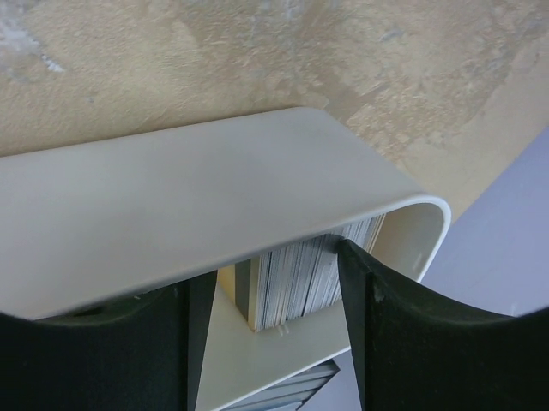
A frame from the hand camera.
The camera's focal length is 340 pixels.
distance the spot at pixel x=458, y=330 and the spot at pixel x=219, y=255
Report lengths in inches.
roughly 2.4 in
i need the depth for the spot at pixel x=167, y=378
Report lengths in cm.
The spot at pixel x=167, y=378 sits about 8.4 cm away.
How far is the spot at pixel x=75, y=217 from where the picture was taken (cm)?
9.9 cm or so.
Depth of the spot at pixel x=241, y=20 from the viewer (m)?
It's 0.126 m away.
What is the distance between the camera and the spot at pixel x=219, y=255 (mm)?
93 mm, roughly.
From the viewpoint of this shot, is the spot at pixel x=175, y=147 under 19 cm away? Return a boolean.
True
